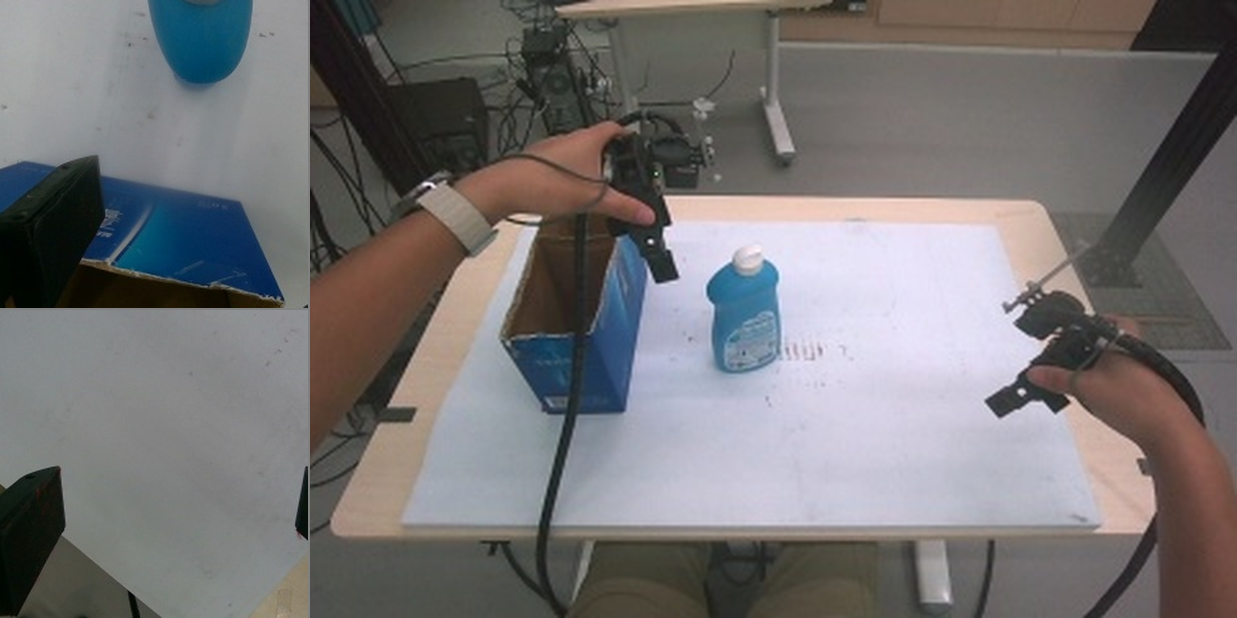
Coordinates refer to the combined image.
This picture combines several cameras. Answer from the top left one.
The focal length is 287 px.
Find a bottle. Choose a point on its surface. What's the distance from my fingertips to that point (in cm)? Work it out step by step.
Where the fingertips would meet: pixel (219, 169), depth ≈ 11.4 cm
Bottle: pixel (199, 32), depth ≈ 13.4 cm
Forward = object depth − fingertip depth = 13.4 − 11.4 = 2.0 cm
Right of the fingertips ≈ -0.7 cm
Down from the fingertips ≈ -6.3 cm
Total distance = √(forward² + right² + down²) = √(2.0² + (-0.7)² + (-6.3)²) = 6.6 cm
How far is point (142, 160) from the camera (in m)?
0.32
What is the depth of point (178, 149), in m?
0.32
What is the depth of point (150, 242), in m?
0.20
